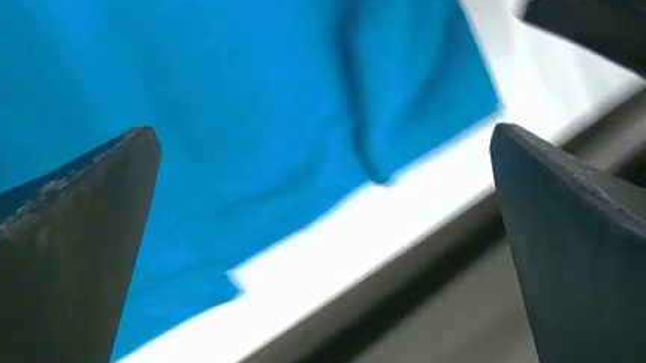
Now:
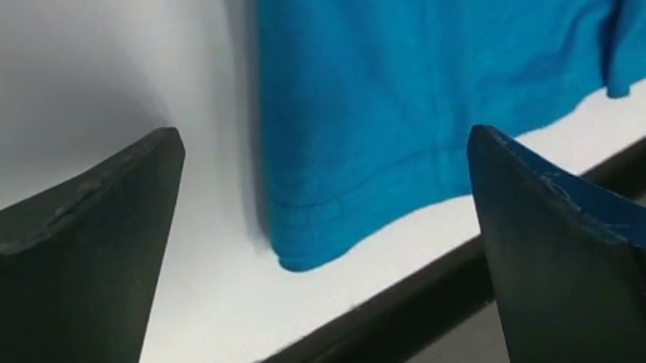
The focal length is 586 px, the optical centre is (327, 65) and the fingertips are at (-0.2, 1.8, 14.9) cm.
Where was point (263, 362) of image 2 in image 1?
out of view
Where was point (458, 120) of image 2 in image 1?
[205, 242]
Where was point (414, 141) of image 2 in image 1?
[172, 264]
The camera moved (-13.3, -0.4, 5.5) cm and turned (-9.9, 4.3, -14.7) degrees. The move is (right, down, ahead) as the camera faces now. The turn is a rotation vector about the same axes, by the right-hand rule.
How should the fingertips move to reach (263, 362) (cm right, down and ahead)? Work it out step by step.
In image 1: out of view, so can't triangulate
Estimated depth: about 18.9 cm
Right of the camera = (x - centre x) * depth / focal length = (263 - 327) * 18.9 / 586 = -2.1 cm
Down from the camera = (y - centre y) * depth / focal length = (362 - 65) * 18.9 / 586 = 9.6 cm
From the fingertips = (right, down, depth) - fingertips = (-2.1, 9.6, 18.9) - (-0.2, 1.8, 14.9) = (-1.9, 7.8, 4.0) cm
Between the fingers? no
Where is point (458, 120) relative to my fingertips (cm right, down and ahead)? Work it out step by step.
In image 1: (205, 242)
Lens distortion: small
Corrected for the turn = (205, 242) rotated by (9.9, -4.3, 14.7) degrees = (135, 98)
Parallax in x = 135 - 458 = -323 px
Pixels from centre = 135 - 327 = -192 px
Depth = (focal length * move right - pixels from centre * move ahead) / parallax = (586 * (-13.3) - (-192) * 5.5) / (-323) = (-7793.8 - (-1056)) / (-323) = -6737.8 / (-323) = 20.9 cm
Right of the camera = (x - centre x) * depth / focal length = (458 - 327) * 20.9 / 586 = 4.7 cm
Down from the camera = (y - centre y) * depth / focal length = (120 - 65) * 20.9 / 586 = 2.0 cm
From the fingertips = (right, down, depth) - fingertips = (4.7, 2.0, 20.9) - (-0.2, 1.8, 14.9) = (4.9, 0.2, 6.0) cm
Between the fingers? no
